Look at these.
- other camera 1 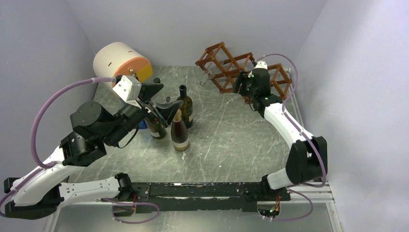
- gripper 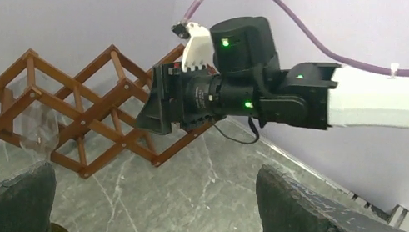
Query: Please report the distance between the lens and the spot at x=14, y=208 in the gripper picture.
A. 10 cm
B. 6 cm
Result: A. 10 cm
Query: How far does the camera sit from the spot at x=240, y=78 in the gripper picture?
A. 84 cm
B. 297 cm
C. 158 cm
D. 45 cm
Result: D. 45 cm
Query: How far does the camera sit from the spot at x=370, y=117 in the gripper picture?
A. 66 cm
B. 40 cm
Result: B. 40 cm
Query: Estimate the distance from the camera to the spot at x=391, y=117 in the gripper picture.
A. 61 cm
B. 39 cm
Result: B. 39 cm
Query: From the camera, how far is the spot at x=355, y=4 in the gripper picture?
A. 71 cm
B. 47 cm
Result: A. 71 cm
